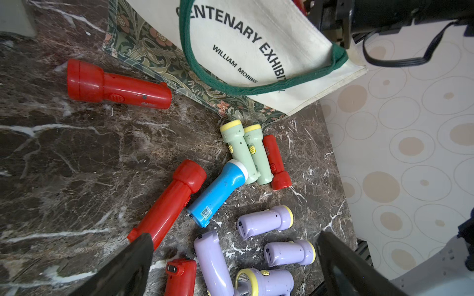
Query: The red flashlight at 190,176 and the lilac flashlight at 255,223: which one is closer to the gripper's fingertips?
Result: the red flashlight
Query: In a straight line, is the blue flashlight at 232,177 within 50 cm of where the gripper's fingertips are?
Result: yes
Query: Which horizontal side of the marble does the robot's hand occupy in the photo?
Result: right
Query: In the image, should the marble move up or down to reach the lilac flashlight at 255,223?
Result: down
